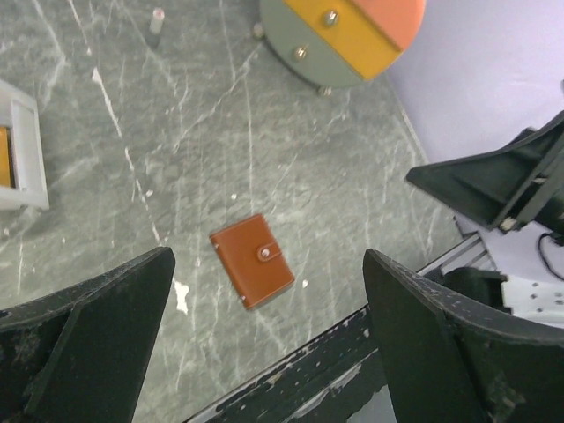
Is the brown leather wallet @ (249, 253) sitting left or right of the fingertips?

Left

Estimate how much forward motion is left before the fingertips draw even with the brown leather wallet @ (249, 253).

About 16.8 centimeters

